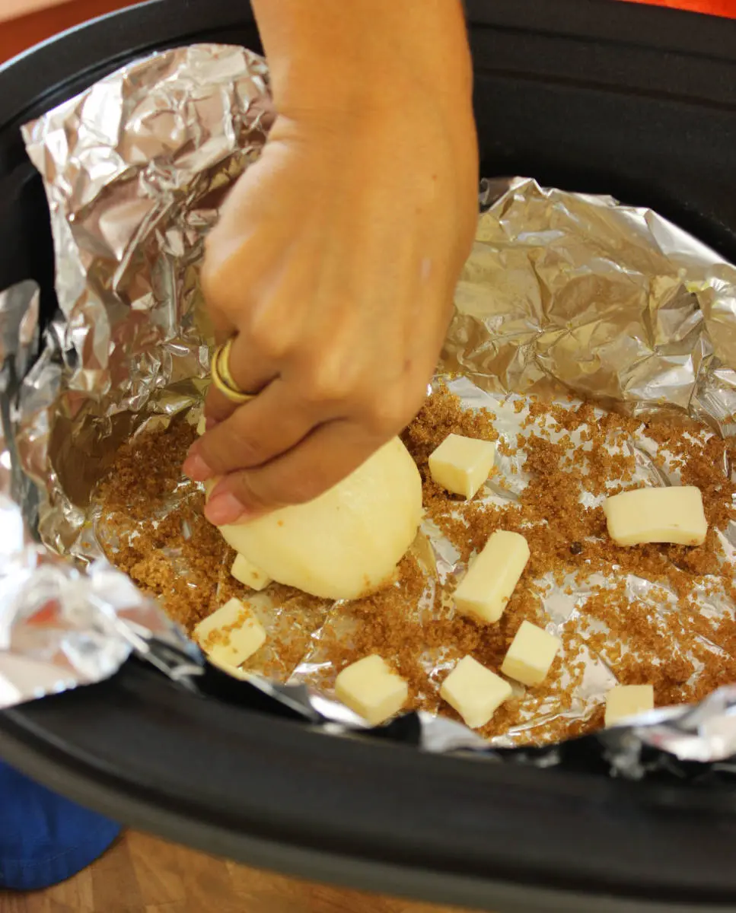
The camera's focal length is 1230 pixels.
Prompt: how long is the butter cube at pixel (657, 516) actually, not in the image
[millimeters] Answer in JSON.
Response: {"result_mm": 37}

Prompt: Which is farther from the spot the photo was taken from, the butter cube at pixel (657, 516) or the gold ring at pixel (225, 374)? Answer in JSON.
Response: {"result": "butter cube"}

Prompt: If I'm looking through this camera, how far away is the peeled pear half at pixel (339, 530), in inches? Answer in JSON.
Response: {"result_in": 17.4}

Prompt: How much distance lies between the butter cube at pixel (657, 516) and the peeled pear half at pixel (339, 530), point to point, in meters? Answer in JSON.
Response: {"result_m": 0.120}

